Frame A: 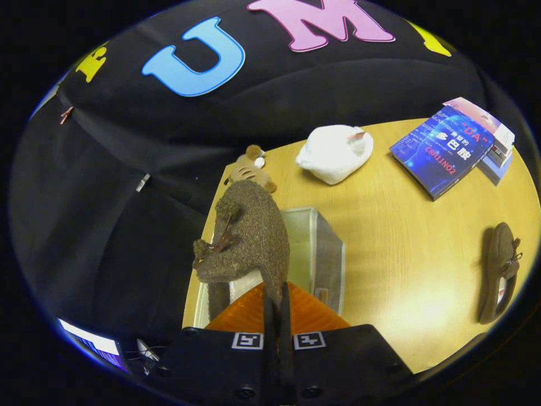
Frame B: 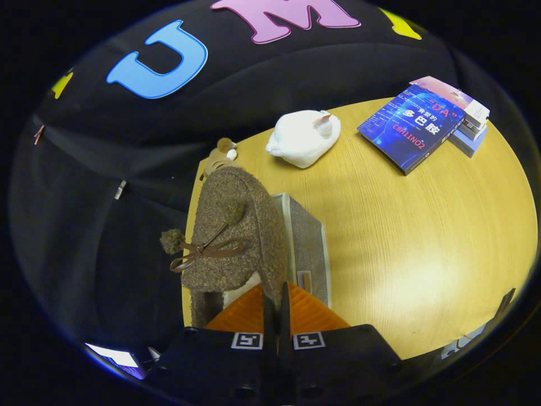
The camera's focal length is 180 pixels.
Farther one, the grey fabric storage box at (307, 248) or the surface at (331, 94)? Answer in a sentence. Measured from the camera, the farther of the grey fabric storage box at (307, 248) and the surface at (331, 94) is the surface at (331, 94).
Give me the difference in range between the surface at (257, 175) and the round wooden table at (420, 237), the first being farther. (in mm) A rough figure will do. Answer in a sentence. The range offset of the surface at (257, 175) beyond the round wooden table at (420, 237) is 286 mm.
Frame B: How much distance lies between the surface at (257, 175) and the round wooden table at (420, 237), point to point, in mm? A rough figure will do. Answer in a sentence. Taking depth into account, the surface at (257, 175) and the round wooden table at (420, 237) are 461 mm apart.
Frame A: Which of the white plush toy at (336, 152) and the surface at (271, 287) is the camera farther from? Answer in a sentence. Given the white plush toy at (336, 152) and the surface at (271, 287), the farther one from the lens is the white plush toy at (336, 152).
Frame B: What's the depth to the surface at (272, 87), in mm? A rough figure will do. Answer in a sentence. Relative to the camera, the surface at (272, 87) sits at a depth of 484 mm.
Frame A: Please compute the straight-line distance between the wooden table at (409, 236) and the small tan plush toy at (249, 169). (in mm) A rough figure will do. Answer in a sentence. The real-world distance between the wooden table at (409, 236) and the small tan plush toy at (249, 169) is approximately 474 mm.
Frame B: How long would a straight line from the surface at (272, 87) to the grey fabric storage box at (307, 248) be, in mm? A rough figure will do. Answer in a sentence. The distance separating the surface at (272, 87) and the grey fabric storage box at (307, 248) is roughly 555 mm.
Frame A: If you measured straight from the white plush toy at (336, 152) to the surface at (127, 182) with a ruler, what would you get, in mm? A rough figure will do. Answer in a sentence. The segment joining the white plush toy at (336, 152) and the surface at (127, 182) has a length of 909 mm.
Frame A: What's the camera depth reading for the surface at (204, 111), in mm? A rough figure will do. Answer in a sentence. The estimated depth of the surface at (204, 111) from the camera is 568 mm.
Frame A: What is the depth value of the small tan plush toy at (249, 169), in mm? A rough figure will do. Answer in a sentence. The camera sees the small tan plush toy at (249, 169) at a depth of 558 mm.
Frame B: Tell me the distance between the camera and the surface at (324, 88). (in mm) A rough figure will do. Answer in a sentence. The surface at (324, 88) has a depth from the camera of 479 mm.
